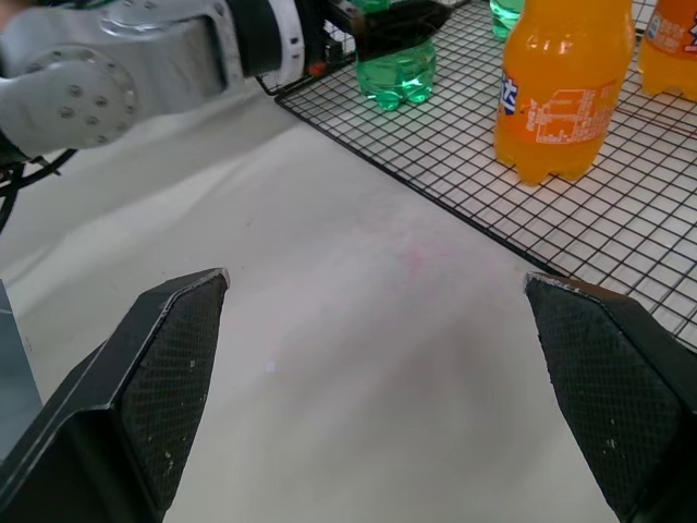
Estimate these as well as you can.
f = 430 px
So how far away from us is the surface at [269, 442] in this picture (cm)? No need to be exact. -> 18
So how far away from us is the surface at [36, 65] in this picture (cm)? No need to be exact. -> 19
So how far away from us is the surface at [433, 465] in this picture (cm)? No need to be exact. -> 16
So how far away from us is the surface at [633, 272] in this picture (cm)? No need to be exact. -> 21
